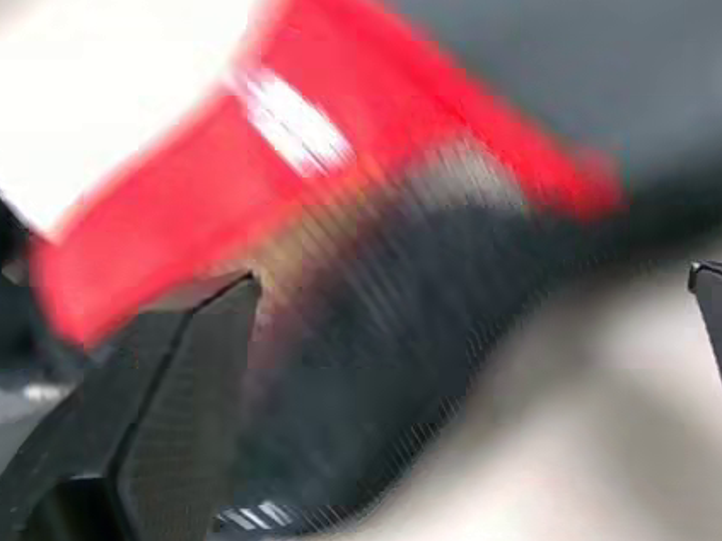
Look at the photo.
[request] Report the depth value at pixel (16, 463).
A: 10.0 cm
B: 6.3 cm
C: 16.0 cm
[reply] B
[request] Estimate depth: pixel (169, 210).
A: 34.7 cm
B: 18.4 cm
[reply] B
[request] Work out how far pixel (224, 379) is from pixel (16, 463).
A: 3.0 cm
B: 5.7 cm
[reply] A
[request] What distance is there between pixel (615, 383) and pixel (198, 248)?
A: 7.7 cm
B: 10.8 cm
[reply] B
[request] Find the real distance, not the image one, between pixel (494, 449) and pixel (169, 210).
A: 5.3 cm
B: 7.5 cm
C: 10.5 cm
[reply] C
